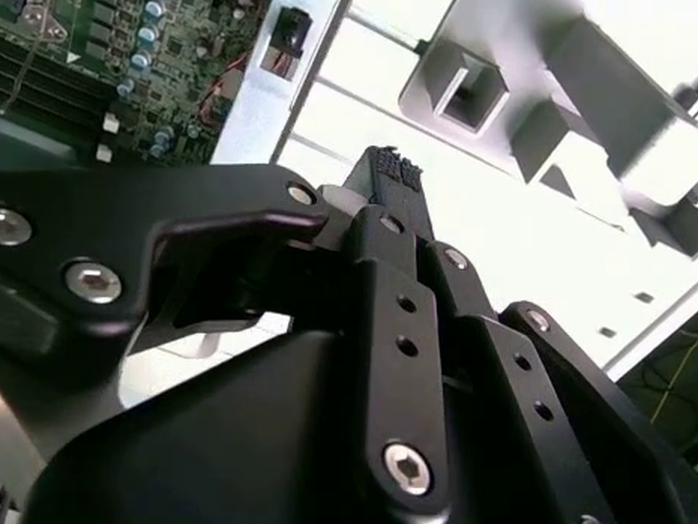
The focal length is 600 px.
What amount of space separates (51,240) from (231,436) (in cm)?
3.4

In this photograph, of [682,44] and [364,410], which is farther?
[682,44]

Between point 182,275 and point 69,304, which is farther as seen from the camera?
point 182,275

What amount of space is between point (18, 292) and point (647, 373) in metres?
1.803

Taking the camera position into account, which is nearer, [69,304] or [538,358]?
[69,304]

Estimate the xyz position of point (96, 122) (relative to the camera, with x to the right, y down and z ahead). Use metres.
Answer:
(-0.146, -0.080, 0.345)

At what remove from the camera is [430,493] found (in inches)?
2.66

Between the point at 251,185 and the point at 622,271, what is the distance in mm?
383

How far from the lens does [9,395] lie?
6.8cm

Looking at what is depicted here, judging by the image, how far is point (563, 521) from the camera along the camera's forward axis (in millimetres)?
74

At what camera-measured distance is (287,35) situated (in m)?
0.170

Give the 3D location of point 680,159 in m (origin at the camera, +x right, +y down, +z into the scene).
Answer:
(0.119, -0.037, 0.218)

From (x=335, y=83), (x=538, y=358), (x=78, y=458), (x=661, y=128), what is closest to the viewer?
(x=78, y=458)

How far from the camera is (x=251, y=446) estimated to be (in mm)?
70

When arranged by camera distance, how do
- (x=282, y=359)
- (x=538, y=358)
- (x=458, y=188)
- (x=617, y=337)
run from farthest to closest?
1. (x=617, y=337)
2. (x=458, y=188)
3. (x=538, y=358)
4. (x=282, y=359)

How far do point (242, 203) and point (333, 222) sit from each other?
2.9 centimetres

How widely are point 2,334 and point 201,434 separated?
0.027m

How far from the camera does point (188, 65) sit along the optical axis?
327mm

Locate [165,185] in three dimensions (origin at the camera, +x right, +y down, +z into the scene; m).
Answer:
(-0.031, -0.013, 0.100)

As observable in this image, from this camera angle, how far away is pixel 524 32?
0.329 metres

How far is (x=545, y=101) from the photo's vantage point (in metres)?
0.351

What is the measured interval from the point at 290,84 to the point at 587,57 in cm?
18.6

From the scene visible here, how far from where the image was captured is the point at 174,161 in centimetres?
36.0
